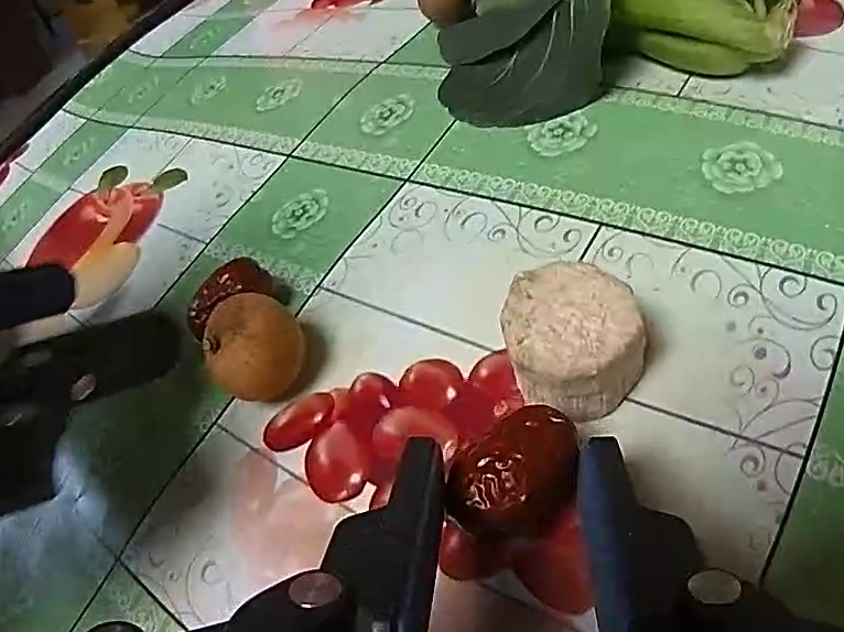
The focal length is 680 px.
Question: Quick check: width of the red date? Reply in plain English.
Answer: 30 mm

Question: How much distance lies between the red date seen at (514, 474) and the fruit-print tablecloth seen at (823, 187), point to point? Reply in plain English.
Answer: That's roughly 116 mm.

